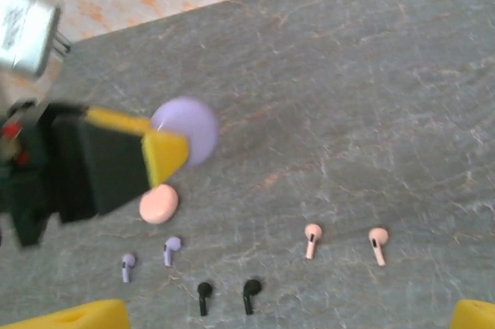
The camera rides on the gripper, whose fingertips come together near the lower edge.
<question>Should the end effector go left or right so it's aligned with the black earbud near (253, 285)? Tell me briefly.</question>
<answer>From what I can see, left.</answer>
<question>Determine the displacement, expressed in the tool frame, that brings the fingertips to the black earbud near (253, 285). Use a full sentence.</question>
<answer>Go 3.3 cm to the left, 15.6 cm down and 18.4 cm forward.</answer>
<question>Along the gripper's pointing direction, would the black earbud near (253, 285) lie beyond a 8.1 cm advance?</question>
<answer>yes</answer>
